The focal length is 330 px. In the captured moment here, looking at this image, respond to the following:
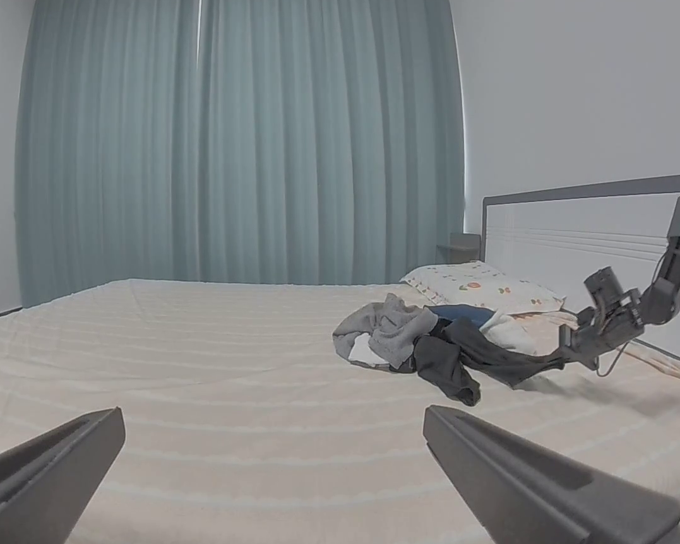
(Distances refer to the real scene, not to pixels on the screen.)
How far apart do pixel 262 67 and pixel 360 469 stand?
83.99 inches

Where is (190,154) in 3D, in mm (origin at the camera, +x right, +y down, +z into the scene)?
(-924, -743, 1839)

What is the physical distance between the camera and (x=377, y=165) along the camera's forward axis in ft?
6.379

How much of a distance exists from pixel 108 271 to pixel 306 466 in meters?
2.170

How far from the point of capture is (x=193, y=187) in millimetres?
1867

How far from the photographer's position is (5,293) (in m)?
1.736

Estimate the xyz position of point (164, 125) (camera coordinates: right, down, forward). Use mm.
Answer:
(-1108, -960, 1795)

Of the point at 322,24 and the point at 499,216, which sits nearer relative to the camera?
the point at 499,216

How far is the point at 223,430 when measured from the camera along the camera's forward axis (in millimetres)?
474

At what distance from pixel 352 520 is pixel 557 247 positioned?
1.195m

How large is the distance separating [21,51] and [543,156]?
3633 millimetres

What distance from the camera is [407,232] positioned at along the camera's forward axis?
206.2 cm

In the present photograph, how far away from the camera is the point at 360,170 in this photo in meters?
1.942

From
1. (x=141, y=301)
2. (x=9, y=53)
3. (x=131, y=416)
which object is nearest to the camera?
(x=131, y=416)

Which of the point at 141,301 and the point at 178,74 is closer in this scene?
the point at 141,301

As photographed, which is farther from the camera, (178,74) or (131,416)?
(178,74)

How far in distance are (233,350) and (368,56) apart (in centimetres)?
192.6

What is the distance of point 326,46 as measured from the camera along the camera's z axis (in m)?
1.804

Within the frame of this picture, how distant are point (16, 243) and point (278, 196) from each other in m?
2.201

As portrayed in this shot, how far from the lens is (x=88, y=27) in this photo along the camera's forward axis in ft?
5.268

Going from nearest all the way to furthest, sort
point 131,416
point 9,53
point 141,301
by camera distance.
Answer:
point 131,416 < point 141,301 < point 9,53

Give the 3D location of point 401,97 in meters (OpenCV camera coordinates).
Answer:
(0.419, -1.073, 1.908)

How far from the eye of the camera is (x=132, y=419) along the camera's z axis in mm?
450
